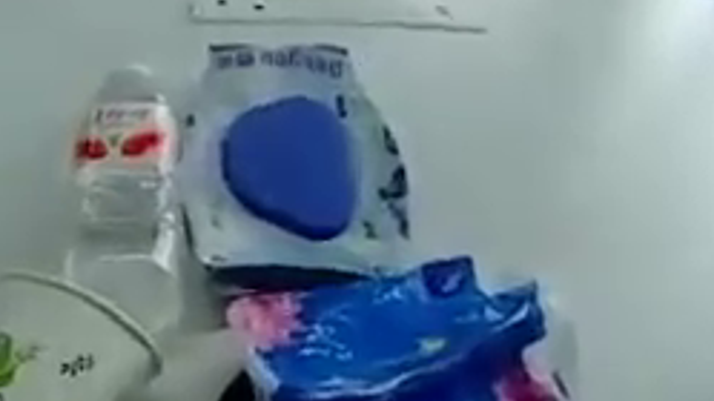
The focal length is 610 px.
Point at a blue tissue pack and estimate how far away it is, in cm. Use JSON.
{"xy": [411, 393], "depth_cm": 21.7}
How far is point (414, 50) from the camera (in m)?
0.51
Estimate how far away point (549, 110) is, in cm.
47.4
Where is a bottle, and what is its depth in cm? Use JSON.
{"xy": [124, 256], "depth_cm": 24.8}
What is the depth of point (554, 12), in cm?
65.6
